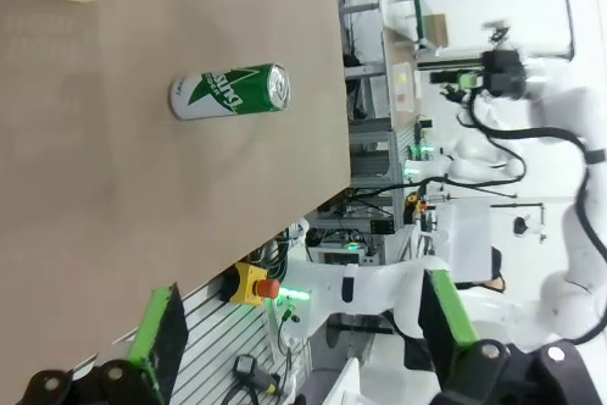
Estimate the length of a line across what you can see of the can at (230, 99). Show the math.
True size ~ 4.7 cm
Edge pixels: (228, 71), (232, 115)
Size in the image = sqrt((232 - 228)**2 + (115 - 71)**2) = 44 px
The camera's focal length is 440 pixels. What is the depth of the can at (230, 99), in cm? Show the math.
Distance from the camera = focal length * true size / size in the image = 440 * 4.7 / 44 = 47.0 cm
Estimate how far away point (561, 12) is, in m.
3.301
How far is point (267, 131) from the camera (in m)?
0.717
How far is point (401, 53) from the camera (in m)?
2.656
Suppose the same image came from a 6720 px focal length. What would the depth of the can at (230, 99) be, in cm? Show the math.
Distance from the camera = focal length * true size / size in the image = 6720 * 4.7 / 44 = 717.8 cm
